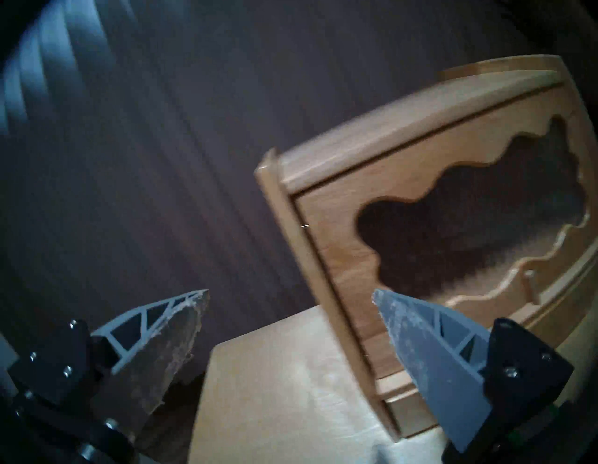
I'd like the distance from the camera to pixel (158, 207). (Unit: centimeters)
Roughly 101.2 cm.
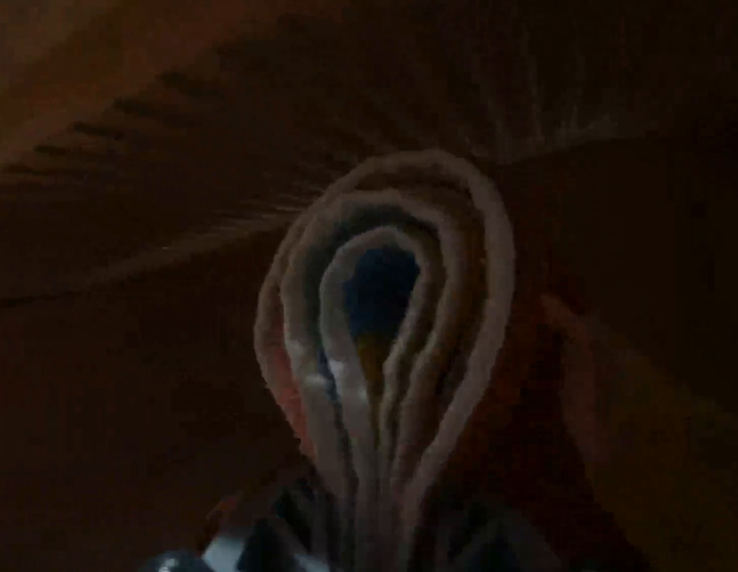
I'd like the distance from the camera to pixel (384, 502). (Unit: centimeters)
Roughly 8.9 cm.
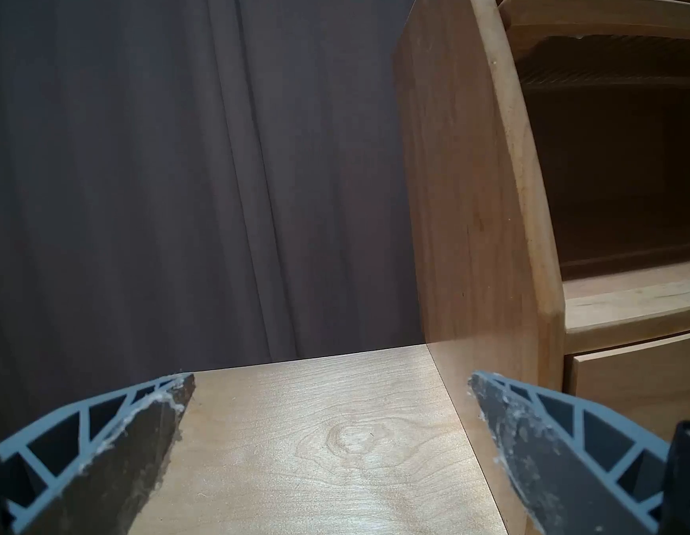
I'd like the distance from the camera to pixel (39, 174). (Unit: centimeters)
Roughly 103.3 cm.
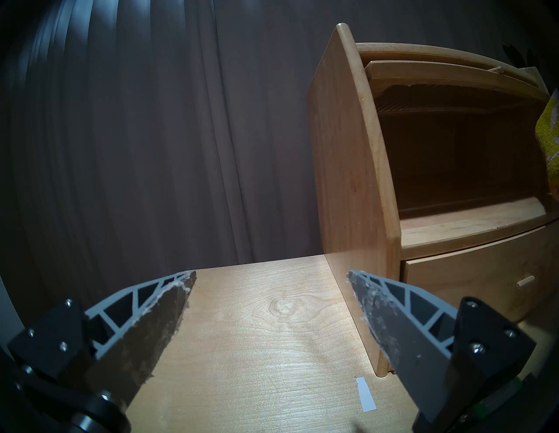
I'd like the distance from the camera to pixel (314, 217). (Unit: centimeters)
Roughly 108.6 cm.
